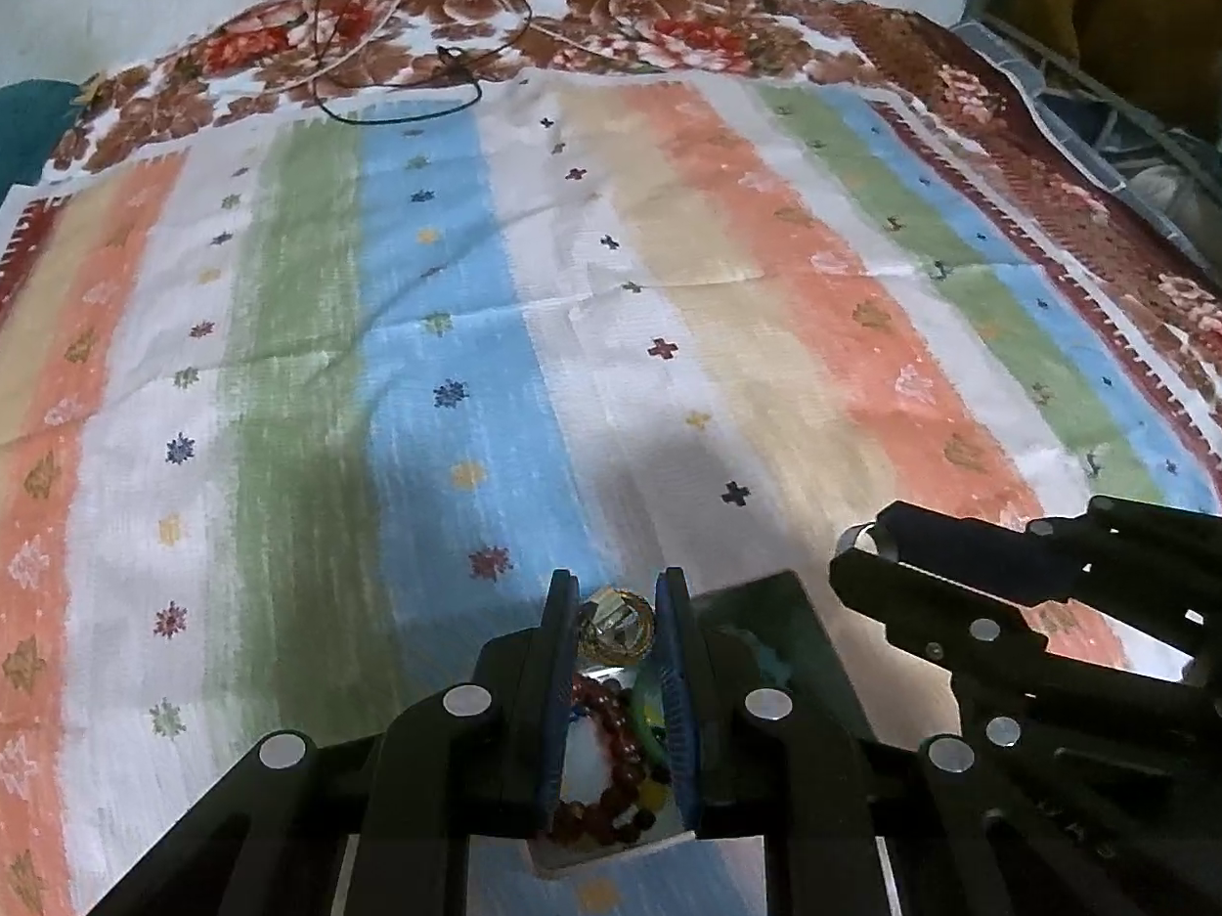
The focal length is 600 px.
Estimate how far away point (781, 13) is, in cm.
82.8
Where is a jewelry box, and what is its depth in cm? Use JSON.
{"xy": [767, 616], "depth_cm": 24.0}
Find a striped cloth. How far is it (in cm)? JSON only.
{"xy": [508, 288], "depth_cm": 42.0}
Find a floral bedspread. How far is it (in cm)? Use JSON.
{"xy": [655, 10], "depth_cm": 75.7}
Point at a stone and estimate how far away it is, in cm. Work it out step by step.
Location: (621, 628)
Endpoints: (616, 588), (616, 666)
Size in the image = 666 - 588 = 78 px
Actual size ~ 1.7 cm
Depth = focal length * actual size / size in the image = 600 * 1.7 / 78 = 13.1 cm
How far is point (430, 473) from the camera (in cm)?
33.2
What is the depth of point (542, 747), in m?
0.073
